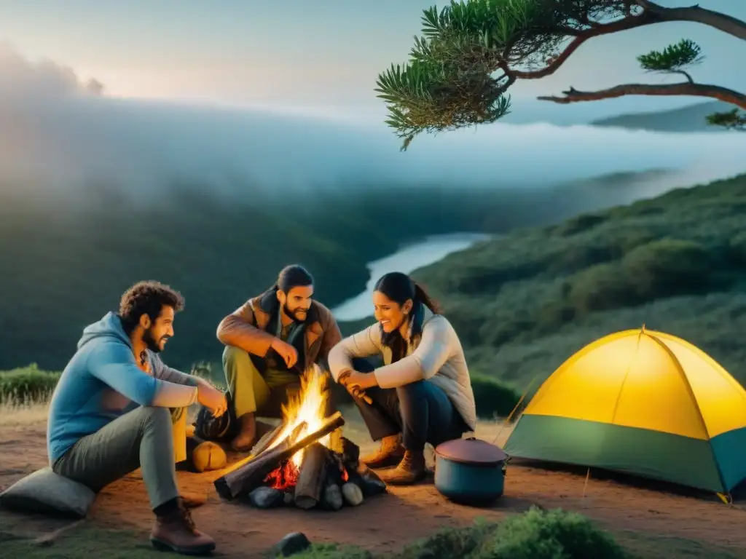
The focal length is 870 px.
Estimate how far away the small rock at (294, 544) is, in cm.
389.6
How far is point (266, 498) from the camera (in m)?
4.707
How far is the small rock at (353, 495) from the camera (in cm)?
477.0
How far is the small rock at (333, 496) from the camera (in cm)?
469.5
